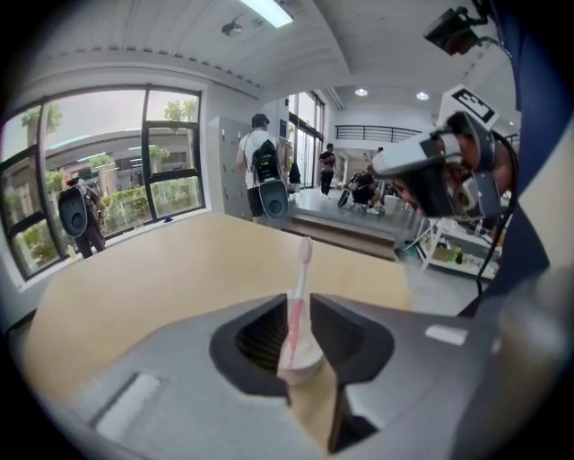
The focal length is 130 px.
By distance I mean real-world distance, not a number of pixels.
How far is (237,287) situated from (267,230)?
304 millimetres

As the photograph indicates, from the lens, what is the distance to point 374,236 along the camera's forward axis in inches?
67.79

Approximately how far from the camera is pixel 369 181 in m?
2.410

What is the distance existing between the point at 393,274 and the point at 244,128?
2.435m

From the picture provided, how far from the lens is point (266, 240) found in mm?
471

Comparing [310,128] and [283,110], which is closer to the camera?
[283,110]

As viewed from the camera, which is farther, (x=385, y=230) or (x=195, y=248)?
(x=385, y=230)

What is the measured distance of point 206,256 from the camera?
36.1 cm

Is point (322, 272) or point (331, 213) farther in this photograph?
point (331, 213)

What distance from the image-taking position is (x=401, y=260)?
144.1 centimetres

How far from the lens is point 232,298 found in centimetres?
23.9

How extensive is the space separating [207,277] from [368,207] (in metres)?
3.033

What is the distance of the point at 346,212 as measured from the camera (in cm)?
257.3

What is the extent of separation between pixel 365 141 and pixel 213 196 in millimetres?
6666

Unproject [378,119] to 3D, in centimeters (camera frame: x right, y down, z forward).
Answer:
(387.7, -488.5, 443.5)

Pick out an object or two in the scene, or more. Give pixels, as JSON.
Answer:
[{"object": "toothbrush", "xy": [300, 287]}, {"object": "cup", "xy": [301, 356]}]

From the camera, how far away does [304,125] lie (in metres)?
4.022

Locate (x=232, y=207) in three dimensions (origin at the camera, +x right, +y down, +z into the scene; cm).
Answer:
(-91.9, -31.3, 200.3)
